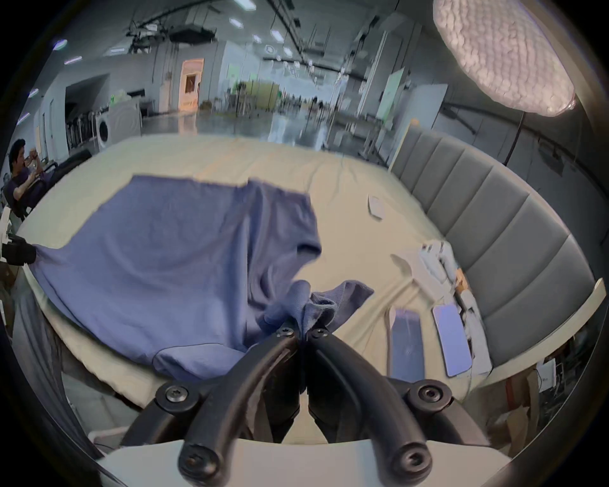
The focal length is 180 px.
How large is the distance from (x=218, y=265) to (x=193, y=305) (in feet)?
0.276

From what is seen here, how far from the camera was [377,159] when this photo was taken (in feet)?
10.695

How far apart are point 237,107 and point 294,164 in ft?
18.861

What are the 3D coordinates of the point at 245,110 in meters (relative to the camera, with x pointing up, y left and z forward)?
(3.974, 1.777, 4.209)

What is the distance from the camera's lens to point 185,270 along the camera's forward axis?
26.0cm

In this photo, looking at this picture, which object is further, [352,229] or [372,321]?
[352,229]

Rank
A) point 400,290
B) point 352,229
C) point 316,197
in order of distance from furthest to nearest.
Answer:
point 316,197 → point 352,229 → point 400,290

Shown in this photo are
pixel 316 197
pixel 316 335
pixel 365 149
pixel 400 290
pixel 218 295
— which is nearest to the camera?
pixel 316 335

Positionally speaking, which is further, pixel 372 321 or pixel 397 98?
pixel 397 98

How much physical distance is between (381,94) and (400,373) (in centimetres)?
625.1

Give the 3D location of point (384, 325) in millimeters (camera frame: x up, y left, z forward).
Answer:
(-139, -136, 268)

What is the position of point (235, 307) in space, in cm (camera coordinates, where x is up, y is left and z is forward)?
(-8.9, 9.6, 23.0)

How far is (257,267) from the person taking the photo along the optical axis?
11.59 inches

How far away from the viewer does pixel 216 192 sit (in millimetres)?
425

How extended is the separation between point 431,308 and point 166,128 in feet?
17.135

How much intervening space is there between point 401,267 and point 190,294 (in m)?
0.425

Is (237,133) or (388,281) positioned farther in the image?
(237,133)

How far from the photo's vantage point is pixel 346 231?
42.8 cm

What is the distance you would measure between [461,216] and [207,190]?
0.795 metres

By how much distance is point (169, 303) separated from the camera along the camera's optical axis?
0.676 feet

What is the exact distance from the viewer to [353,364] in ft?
0.202

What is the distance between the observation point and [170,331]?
17.8 cm

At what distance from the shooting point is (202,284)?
25.2 cm
